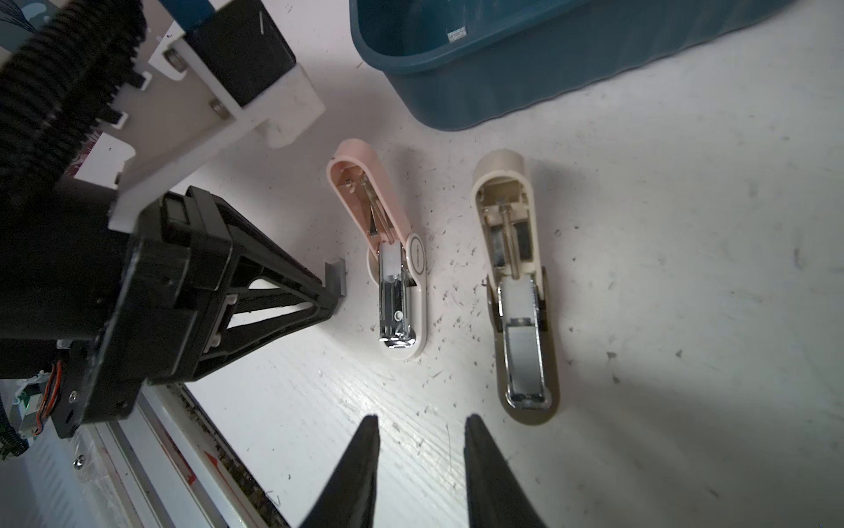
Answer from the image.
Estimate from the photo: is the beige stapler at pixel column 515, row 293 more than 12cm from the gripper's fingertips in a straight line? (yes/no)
no
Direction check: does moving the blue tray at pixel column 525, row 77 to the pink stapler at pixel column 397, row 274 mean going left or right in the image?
left
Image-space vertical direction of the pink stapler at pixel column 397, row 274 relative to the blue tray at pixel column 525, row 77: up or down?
down
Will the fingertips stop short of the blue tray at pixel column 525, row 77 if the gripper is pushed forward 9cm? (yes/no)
yes
